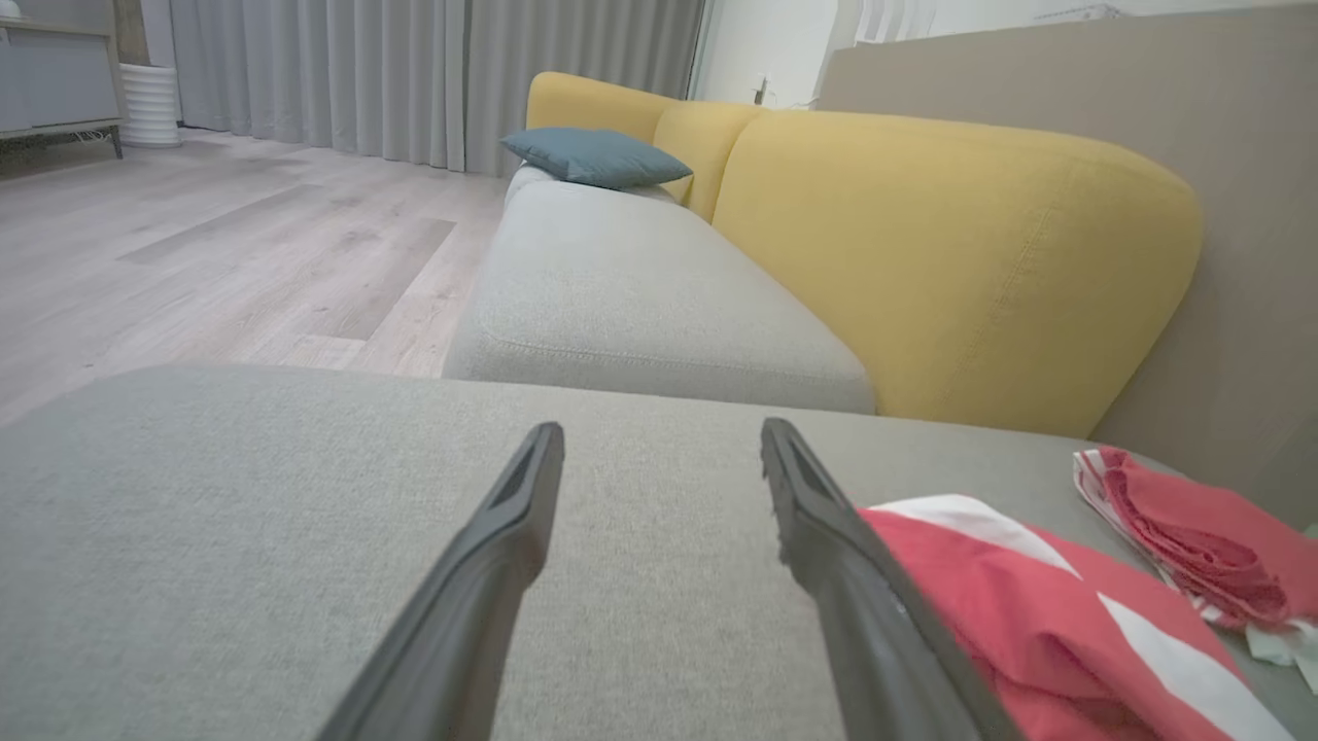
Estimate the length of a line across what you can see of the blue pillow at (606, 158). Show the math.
True size ≈ 65.4 cm
Edges: (501, 141), (691, 173)
Apparent size = √((691 - 501)² + (173 - 141)²) = 193 px
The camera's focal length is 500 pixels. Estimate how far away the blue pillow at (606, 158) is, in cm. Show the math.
Distance from the camera = focal length · true size / apparent size = 500 · 65.4 / 193 = 169.4 cm
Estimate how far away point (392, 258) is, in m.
1.63
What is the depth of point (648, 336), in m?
0.61
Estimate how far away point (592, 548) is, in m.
0.26
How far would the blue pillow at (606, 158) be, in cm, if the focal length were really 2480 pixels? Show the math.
Distance from the camera = focal length · true size / apparent size = 2480 · 65.4 / 193 = 840.4 cm
